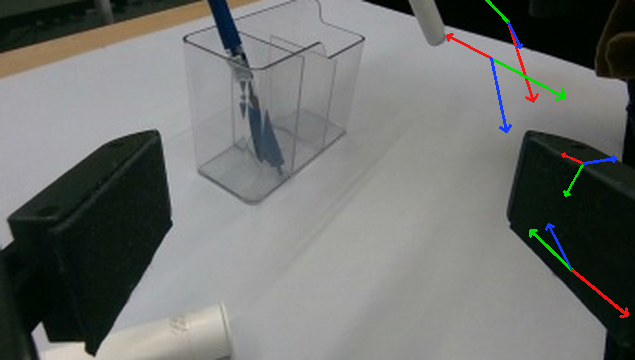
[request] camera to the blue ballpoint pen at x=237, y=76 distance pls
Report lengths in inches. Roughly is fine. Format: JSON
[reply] {"answer_in": 9}
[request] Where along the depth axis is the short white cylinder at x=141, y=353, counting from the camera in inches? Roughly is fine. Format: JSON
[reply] {"answer_in": 7}
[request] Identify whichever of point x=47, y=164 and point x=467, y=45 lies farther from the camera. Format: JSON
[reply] {"answer": "point x=467, y=45"}
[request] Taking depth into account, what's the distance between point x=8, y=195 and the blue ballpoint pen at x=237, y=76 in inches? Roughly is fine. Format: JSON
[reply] {"answer_in": 7}
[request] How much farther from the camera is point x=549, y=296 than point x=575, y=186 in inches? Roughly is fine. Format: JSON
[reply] {"answer_in": 6}
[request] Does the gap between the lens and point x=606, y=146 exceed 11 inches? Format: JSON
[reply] {"answer": true}
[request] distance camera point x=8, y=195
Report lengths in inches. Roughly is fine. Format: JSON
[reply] {"answer_in": 10}
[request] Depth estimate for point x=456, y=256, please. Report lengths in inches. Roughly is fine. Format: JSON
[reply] {"answer_in": 10}
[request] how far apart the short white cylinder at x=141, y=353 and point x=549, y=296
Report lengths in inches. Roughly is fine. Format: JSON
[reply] {"answer_in": 9}
